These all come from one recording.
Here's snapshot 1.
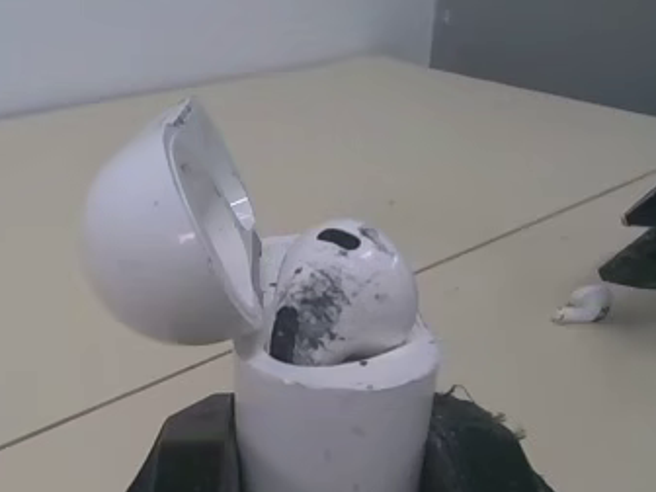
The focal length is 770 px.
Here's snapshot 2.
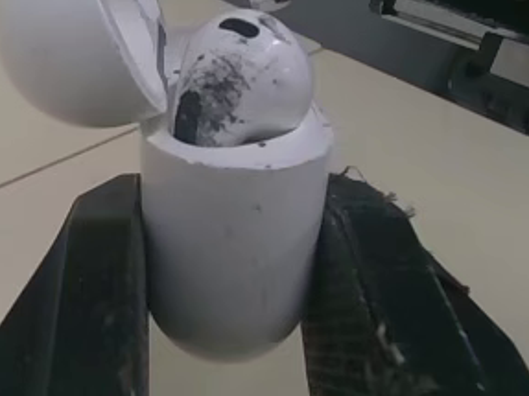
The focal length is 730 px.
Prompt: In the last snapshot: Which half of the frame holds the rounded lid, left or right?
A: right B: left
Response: B

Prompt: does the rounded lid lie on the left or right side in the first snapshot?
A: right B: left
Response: B

